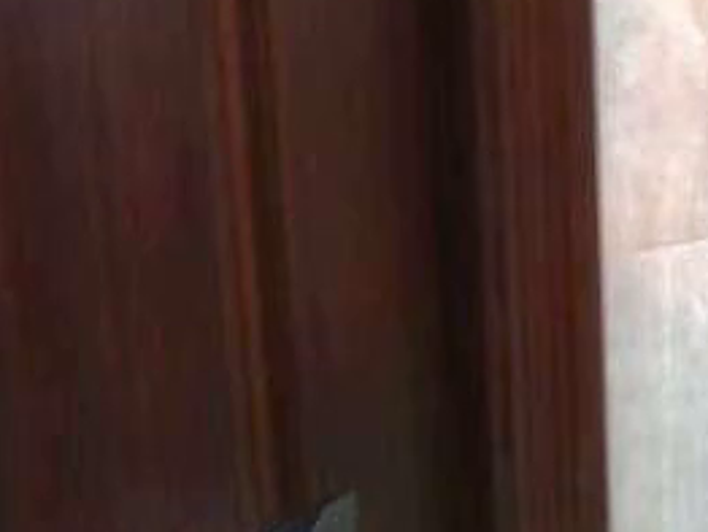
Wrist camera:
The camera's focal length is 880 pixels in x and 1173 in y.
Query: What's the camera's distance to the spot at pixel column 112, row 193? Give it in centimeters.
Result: 64.8 cm.
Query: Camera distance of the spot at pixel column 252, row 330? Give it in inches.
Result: 26.6 in.
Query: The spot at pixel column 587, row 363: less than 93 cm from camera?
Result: Yep.
